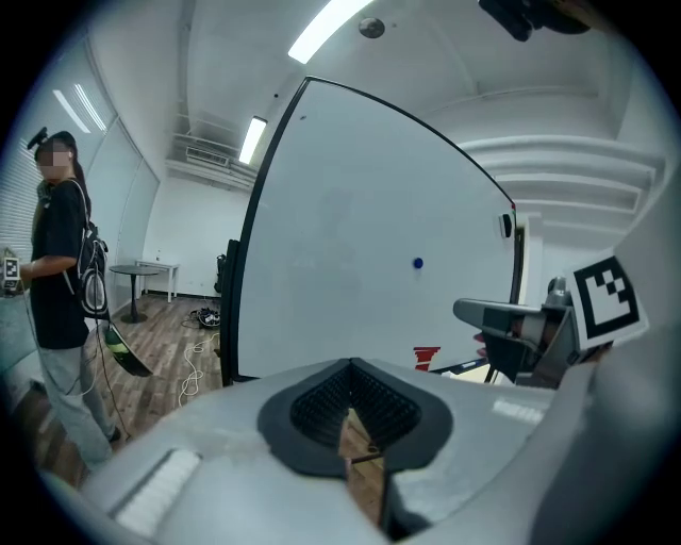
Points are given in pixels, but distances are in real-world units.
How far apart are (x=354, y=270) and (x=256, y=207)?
0.260 m

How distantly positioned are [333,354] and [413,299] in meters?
0.259

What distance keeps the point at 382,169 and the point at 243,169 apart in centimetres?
368.0

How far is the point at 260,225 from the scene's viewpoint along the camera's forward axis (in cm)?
30.9

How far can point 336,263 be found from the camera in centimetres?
35.9

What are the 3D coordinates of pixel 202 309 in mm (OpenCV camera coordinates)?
(-2459, 619, 2248)

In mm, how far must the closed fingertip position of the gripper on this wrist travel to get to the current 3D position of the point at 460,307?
124

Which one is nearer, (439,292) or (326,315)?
(326,315)

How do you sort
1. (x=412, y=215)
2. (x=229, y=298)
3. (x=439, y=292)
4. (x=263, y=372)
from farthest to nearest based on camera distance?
1. (x=439, y=292)
2. (x=412, y=215)
3. (x=263, y=372)
4. (x=229, y=298)

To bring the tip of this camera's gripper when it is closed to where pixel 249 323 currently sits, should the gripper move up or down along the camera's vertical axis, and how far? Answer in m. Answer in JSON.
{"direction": "down", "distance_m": 0.054}

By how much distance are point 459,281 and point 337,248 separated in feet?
1.418

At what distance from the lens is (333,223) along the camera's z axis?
0.352 m

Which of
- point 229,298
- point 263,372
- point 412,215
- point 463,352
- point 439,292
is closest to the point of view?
point 229,298

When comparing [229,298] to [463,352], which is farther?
[463,352]

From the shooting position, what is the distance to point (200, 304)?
252.6cm

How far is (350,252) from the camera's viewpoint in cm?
36.6

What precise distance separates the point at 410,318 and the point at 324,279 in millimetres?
268

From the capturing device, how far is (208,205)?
2.683 m

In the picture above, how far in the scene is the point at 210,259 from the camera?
9.372ft

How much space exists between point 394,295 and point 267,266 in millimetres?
312

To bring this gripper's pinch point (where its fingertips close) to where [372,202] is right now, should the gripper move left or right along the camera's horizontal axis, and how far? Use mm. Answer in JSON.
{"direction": "right", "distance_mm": 65}

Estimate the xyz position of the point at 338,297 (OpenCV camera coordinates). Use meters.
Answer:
(-0.011, 0.054, 0.365)

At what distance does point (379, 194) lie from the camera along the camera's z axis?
379 mm

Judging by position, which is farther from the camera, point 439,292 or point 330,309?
point 439,292

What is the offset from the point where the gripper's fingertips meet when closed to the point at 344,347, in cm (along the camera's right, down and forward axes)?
(-0.6, 12.8, 26.5)

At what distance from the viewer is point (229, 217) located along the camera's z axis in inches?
118.12

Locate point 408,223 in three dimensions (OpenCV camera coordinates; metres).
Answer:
(0.174, -0.138, 0.407)
